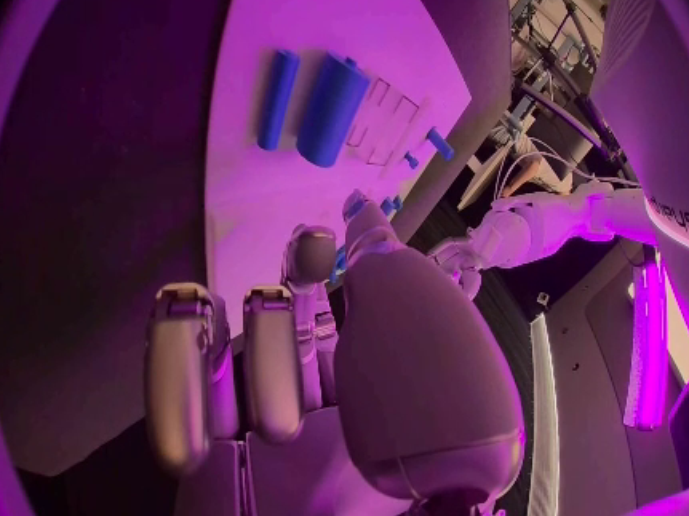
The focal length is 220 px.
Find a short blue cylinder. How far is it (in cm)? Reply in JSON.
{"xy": [285, 64], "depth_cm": 8.8}
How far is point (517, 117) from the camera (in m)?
0.941
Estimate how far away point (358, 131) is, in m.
0.176
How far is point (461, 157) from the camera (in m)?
0.534
